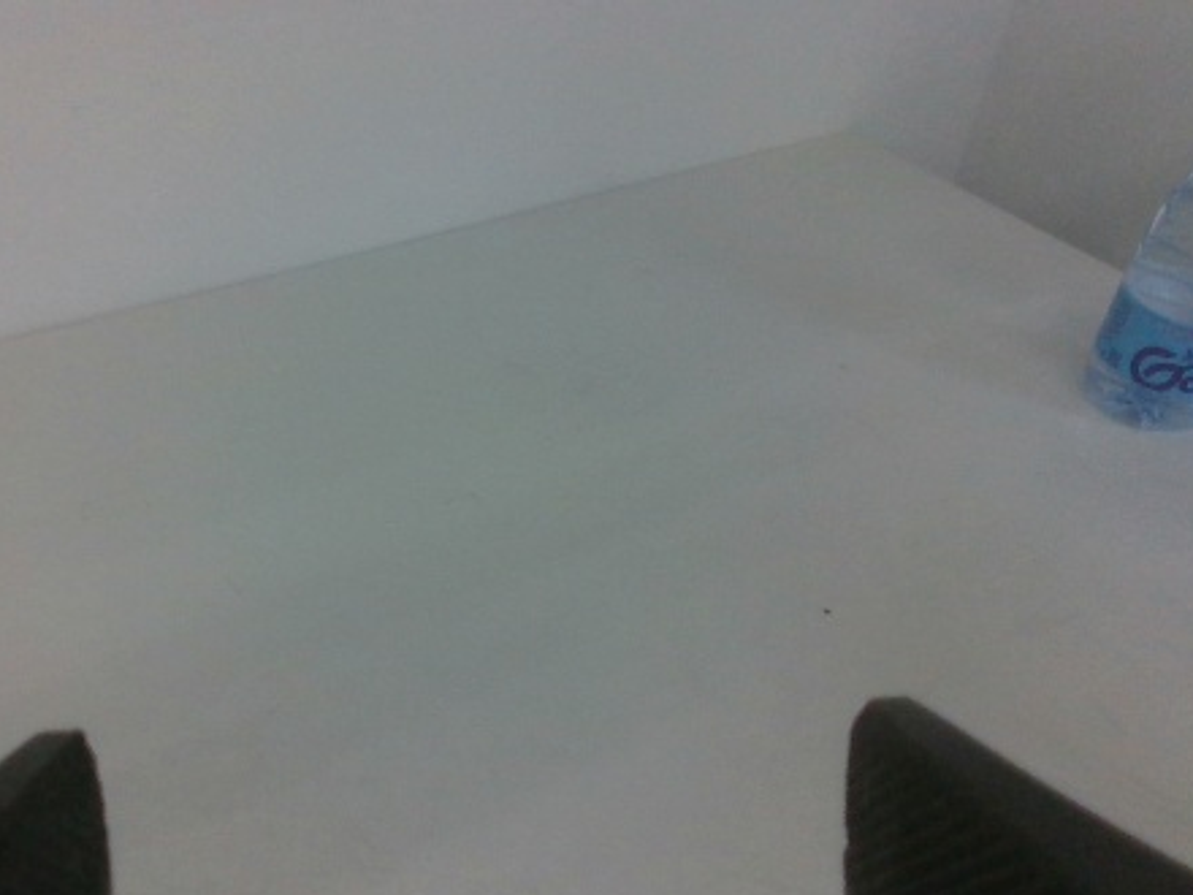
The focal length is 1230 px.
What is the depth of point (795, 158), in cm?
88.6
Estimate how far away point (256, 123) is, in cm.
62.3
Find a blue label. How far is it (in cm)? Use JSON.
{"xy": [1183, 362], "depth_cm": 55.8}
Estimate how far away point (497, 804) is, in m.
0.436
